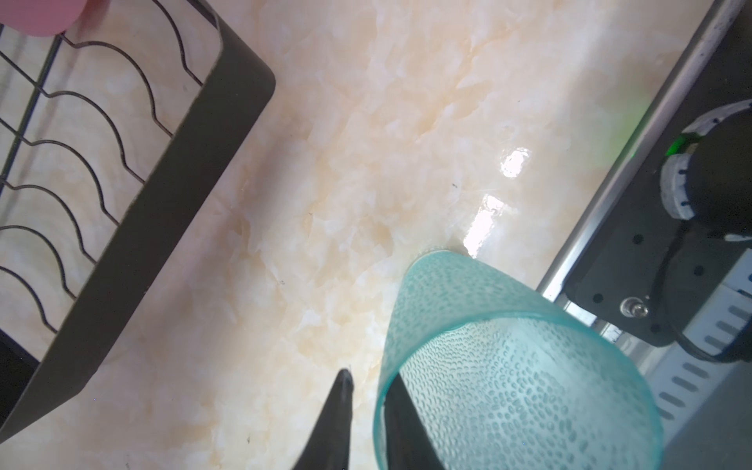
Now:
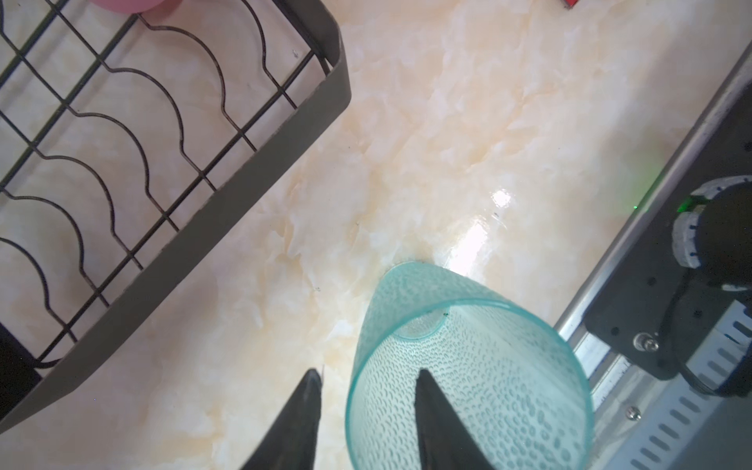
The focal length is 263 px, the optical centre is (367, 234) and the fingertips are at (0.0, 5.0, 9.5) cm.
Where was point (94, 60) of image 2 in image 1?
[33, 89]
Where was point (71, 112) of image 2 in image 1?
[25, 142]
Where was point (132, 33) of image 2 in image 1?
[66, 55]
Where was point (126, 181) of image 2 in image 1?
[87, 201]
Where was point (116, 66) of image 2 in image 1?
[52, 91]
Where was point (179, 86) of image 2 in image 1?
[122, 100]
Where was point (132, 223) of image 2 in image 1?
[98, 239]
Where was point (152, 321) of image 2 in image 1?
[139, 326]
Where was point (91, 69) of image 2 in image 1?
[32, 98]
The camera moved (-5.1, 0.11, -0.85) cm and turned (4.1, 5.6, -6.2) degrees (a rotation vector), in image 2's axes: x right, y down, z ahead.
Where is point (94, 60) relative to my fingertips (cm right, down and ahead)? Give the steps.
In image 1: (33, 89)
Lens distortion: small
With the camera's turn undone = (33, 89) rotated by (-4.1, -5.6, 6.2) degrees = (-6, 55)
Disparity in x = -6 - 94 = -100 px
Pixels from centre = -6 - 367 = -373 px
Depth = (focal length * move right - pixels from centre * move ahead) / disparity = (263 * (-5.1) - (-373) * (-0.85)) / (-100) = (-1341.3 - 317.05) / (-100) = -1658.35 / (-100) = 16.6 cm
Right of the camera ≈ -17.3 cm
Down from the camera ≈ -10.4 cm
Offset = (right, down, depth) - fingertips = (-17.3, -10.4, 16.6) - (0.0, 5.0, 9.5) = (-17.3, -15.4, 7.1) cm
Between the fingers? no
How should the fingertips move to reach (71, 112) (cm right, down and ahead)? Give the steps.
In image 1: (25, 142)
Lens distortion: small
With the camera's turn undone = (25, 142) rotated by (-4.1, -5.6, 6.2) degrees = (-29, 109)
Disparity in x = -29 - 71 = -100 px
Pixels from centre = -29 - 367 = -396 px
Depth = (focal length * move right - pixels from centre * move ahead) / disparity = (263 * (-5.1) - (-396) * (-0.85)) / (-100) = (-1341.3 - 336.6) / (-100) = -1677.9 / (-100) = 16.8 cm
Right of the camera ≈ -19.0 cm
Down from the camera ≈ -7.4 cm
Offset = (right, down, depth) - fingertips = (-19.0, -7.4, 16.8) - (0.0, 5.0, 9.5) = (-19.0, -12.4, 7.3) cm
Between the fingers? no
